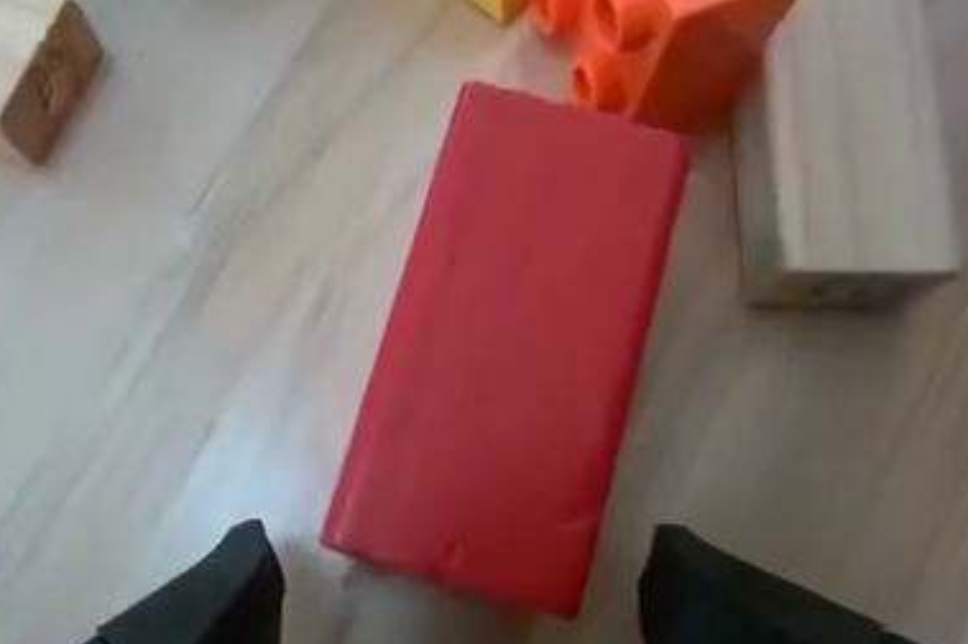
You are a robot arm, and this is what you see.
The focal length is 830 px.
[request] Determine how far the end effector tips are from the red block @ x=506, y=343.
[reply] 1.3 inches
